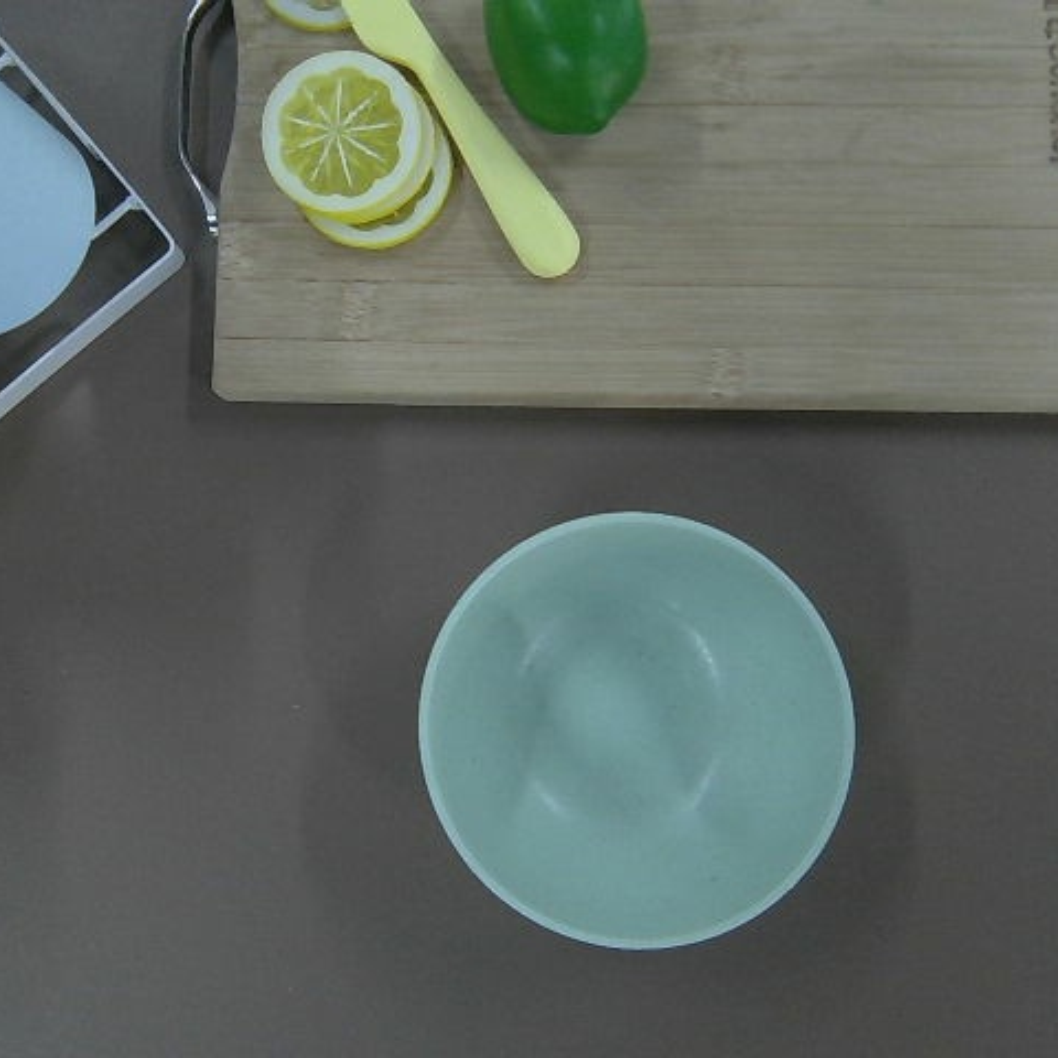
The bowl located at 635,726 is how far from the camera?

37.7 centimetres

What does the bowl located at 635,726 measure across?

13.6 centimetres

